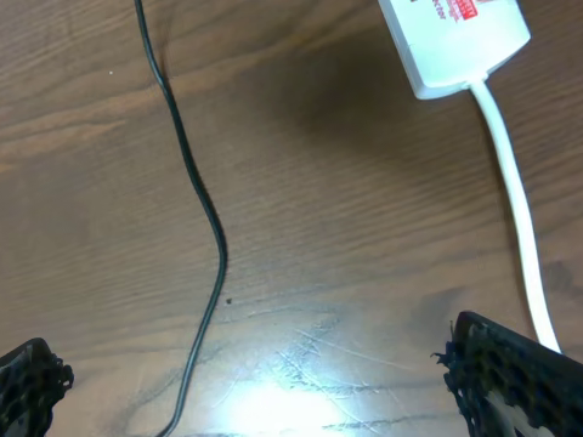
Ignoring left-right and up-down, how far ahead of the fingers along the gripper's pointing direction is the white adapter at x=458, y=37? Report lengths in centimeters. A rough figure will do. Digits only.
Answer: 18
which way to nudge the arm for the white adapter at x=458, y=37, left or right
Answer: right
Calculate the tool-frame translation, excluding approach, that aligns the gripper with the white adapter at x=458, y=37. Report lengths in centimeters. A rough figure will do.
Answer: right 13, then up 7
